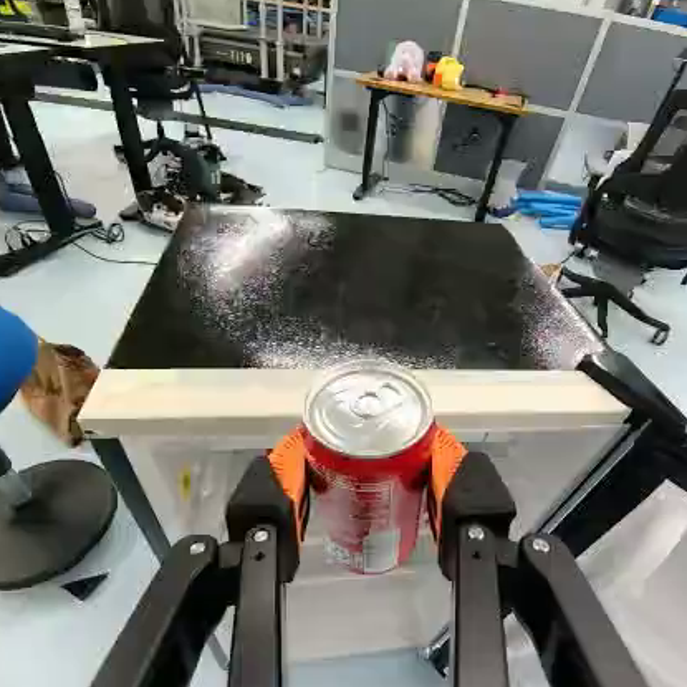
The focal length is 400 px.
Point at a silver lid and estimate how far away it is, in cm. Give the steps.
Location: (366, 406)
Edge pixels: (305, 409), (431, 409)
Span in pixels = 431 - 305 = 126 px
Actual span ~ 5.4 cm
Distance = focal length * actual span / span in pixels = 400 * 5.4 / 126 = 17.1 cm
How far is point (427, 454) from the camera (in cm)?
17.2
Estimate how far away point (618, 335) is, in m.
1.946
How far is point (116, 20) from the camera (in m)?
1.977
